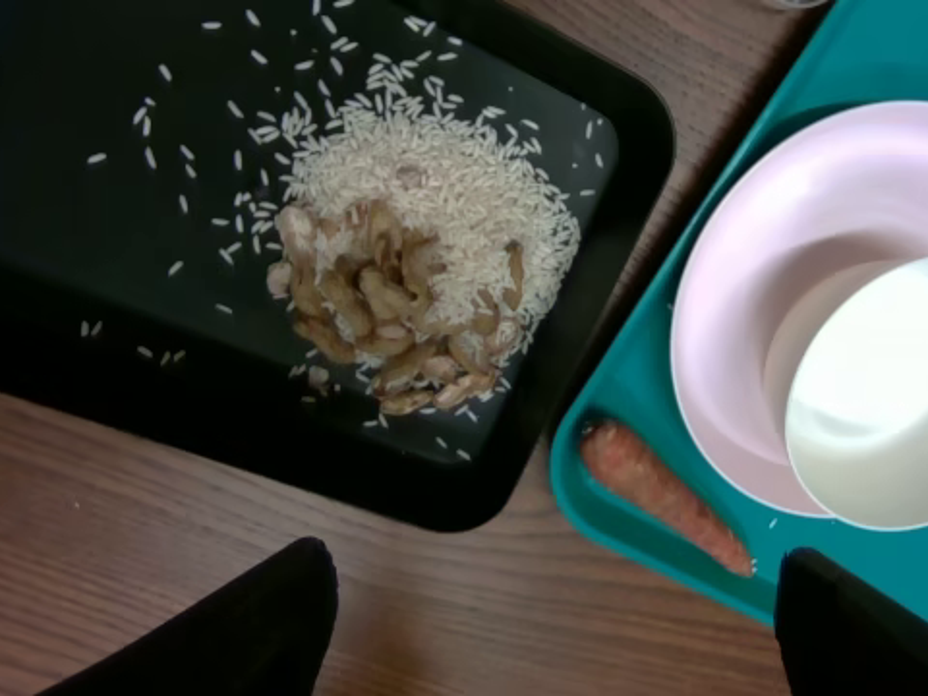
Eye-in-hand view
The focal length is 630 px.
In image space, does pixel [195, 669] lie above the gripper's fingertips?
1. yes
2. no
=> 2
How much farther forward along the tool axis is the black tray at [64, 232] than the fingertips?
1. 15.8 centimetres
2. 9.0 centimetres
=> 1
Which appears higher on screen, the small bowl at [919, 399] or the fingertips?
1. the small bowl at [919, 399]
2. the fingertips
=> 1
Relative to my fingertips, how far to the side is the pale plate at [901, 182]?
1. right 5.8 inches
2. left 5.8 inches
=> 1
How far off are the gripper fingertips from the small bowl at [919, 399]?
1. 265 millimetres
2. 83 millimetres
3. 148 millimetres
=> 1
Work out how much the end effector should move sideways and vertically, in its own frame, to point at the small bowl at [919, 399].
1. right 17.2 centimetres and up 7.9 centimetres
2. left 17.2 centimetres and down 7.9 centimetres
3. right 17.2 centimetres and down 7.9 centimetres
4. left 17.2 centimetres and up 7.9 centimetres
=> 3
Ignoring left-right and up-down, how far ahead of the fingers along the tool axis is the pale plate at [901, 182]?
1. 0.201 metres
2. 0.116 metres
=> 1
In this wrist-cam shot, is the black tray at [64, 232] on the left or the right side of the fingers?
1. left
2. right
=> 1
